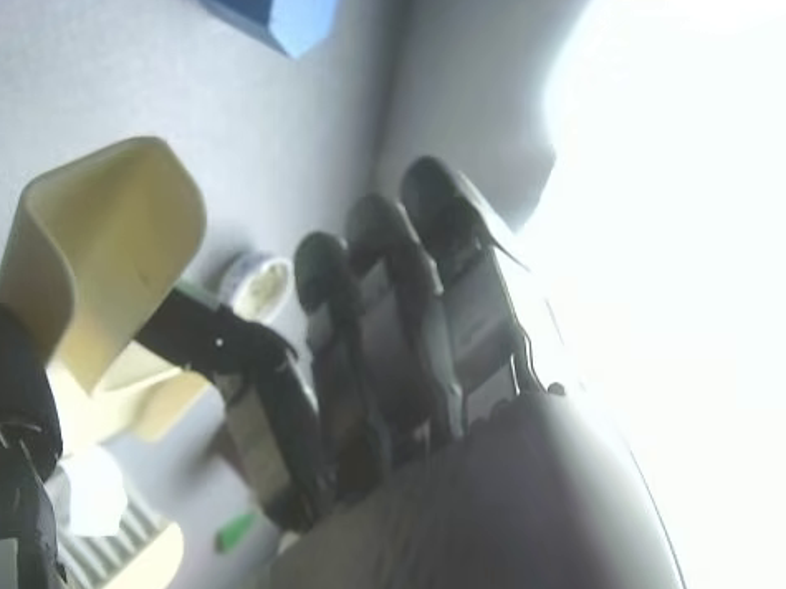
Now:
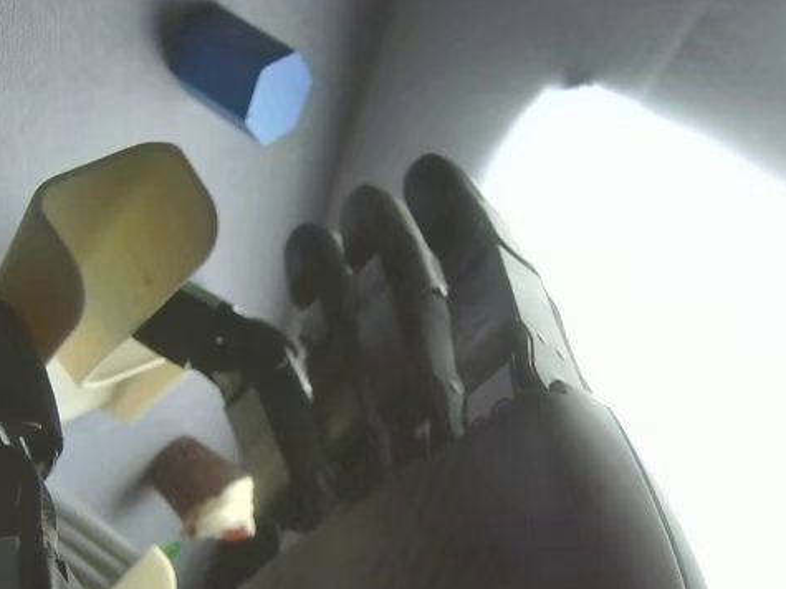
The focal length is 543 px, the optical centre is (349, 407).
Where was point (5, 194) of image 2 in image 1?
[21, 137]
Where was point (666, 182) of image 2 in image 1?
[774, 60]
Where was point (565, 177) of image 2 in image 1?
[647, 71]
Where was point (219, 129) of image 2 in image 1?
[246, 50]
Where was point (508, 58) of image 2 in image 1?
out of view
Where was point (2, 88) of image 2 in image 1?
[1, 13]
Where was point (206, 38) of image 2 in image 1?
out of view
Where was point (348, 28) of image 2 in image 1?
out of view
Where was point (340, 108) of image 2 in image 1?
[382, 26]
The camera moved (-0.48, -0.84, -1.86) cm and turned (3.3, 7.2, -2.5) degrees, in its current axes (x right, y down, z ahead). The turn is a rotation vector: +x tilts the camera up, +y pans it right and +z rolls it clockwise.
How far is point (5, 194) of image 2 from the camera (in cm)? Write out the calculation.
In image 1: (21, 137)
Lens distortion: small
Corrected for the turn = (21, 137) rotated by (-3.3, -7.2, 2.5) degrees = (-56, 137)
Parallax in x = -56 − 5 = -61 px
Pixels from centre = -56 − 349 = -405 px
Depth = (focal length × move right − pixels from centre × move ahead) / parallax = (543 × (-0.48) − (-405) × (-1.86)) / (-61) = (-260.64 − 753.3) / (-61) = -1013.94 / (-61) = 16.6 cm
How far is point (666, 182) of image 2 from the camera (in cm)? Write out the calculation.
In image 1: (774, 60)
Lens distortion: too large to triangulate
Depth ≈ 21.5 cm
